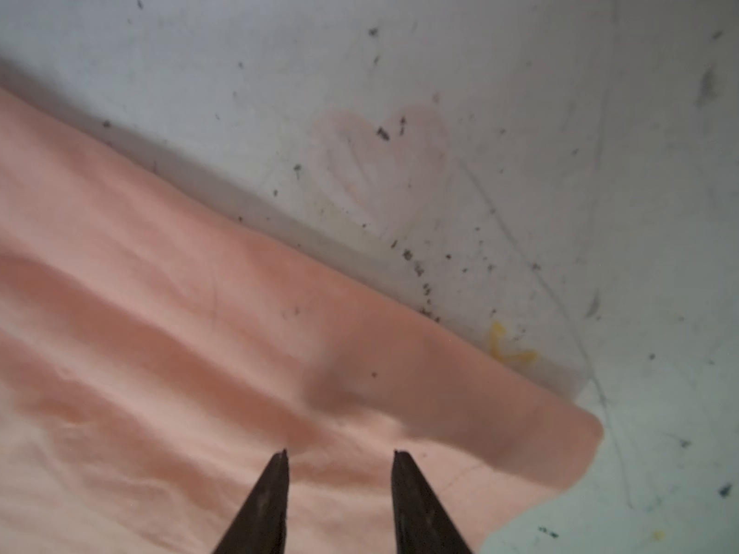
Prompt: The spot at pixel (454, 404): how much farther than the spot at pixel (224, 35)?
Response: 2.5 centimetres.

Prompt: What is the depth value of the spot at pixel (38, 173)?
Response: 7.9 centimetres.

Prompt: The spot at pixel (660, 40) or the spot at pixel (667, 364): which one is nearer the camera?
Response: The spot at pixel (660, 40).

Prompt: Guess how far the spot at pixel (396, 333) is from the lens.
Response: 9.8 centimetres.

Prompt: Could you tell me how far apart the spot at pixel (396, 333) and the spot at pixel (224, 35) really are?
Response: 8.8 centimetres.

Prompt: I'd like to know the distance between the spot at pixel (38, 173) and the spot at pixel (454, 404).
Response: 13.7 centimetres.

